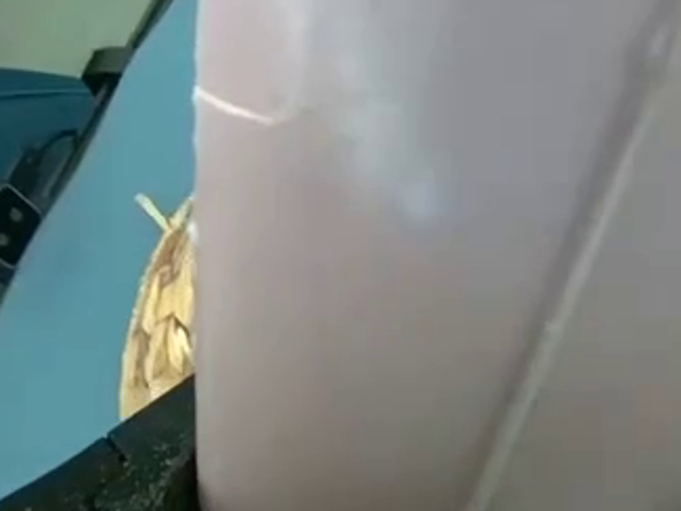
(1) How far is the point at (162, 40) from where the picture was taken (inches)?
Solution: 19.8 inches.
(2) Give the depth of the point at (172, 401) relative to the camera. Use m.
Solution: 0.083 meters.
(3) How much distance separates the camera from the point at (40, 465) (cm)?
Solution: 35.7 centimeters.
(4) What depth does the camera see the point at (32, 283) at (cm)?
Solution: 41.5 centimeters.
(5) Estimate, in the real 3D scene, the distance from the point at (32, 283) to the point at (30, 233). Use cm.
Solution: 3.4 centimeters.
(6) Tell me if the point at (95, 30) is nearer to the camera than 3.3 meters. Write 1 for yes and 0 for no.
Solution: 1
